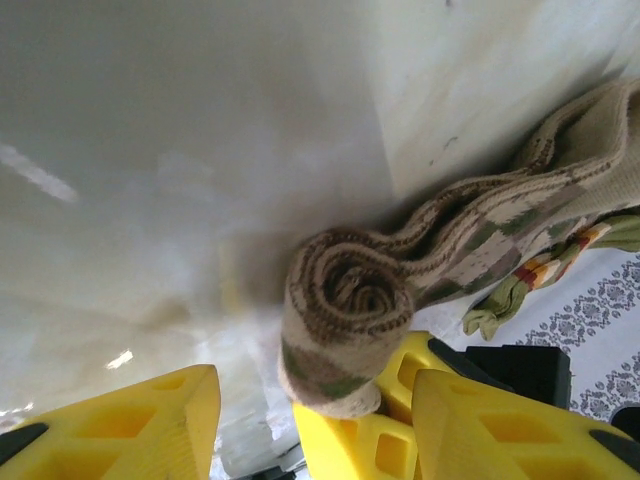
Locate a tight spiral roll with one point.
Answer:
(345,305)

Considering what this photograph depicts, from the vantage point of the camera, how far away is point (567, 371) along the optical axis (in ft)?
0.499

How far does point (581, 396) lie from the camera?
70.9 centimetres

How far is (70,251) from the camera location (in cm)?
5.2

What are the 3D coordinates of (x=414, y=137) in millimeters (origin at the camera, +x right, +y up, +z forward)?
(20, 21, 77)

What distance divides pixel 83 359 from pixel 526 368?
0.152 m

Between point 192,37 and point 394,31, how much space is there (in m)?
0.029

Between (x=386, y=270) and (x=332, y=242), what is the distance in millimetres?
15

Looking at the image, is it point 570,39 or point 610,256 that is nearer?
point 570,39

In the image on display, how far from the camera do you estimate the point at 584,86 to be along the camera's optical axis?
0.340ft

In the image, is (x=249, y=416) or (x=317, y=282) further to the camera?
(x=249, y=416)

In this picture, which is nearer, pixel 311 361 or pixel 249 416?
pixel 311 361

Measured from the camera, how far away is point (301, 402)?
0.102 m

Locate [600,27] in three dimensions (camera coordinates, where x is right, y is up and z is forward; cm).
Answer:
(6.2, 4.7, 8.4)

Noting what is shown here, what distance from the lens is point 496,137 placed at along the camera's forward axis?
0.098 meters

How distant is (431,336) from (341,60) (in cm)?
11.1

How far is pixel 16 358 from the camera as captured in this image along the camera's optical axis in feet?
0.206

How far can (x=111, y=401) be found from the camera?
7.2cm
